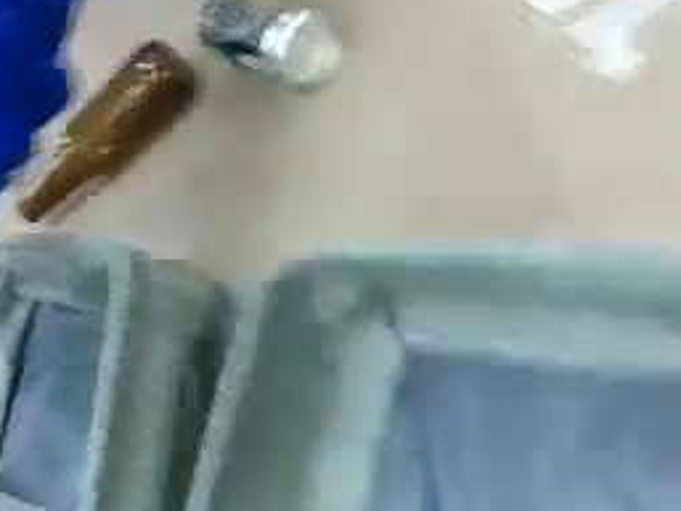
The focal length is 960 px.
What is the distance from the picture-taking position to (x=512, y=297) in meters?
0.467

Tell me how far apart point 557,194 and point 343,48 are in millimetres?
218

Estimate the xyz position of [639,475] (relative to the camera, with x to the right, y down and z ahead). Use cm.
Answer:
(13.4, 9.6, 40.3)

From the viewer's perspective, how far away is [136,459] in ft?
1.728

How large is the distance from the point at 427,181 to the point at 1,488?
424 millimetres

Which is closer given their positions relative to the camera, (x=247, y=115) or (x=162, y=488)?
(x=162, y=488)

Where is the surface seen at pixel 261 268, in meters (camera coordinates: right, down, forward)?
(-0.051, 0.008, 0.617)

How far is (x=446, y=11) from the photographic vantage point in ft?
1.960

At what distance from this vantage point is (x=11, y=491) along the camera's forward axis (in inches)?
27.66

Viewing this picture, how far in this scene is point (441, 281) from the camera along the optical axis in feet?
1.560

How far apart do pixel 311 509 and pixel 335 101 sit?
27.4cm

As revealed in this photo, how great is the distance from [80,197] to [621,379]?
1.685ft

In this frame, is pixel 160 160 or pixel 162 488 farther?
pixel 160 160

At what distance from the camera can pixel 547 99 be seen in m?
0.524

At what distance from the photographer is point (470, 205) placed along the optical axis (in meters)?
0.530

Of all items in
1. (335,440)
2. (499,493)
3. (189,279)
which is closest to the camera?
(499,493)

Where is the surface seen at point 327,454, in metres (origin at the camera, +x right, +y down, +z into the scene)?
(-0.007, 0.106, 0.506)

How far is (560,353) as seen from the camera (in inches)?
17.73

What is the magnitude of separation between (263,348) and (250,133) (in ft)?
0.786

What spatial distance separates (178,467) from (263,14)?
312 millimetres

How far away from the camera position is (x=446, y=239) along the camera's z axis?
20.95 inches

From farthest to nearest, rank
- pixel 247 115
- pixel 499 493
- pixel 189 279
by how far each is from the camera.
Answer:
1. pixel 247 115
2. pixel 189 279
3. pixel 499 493
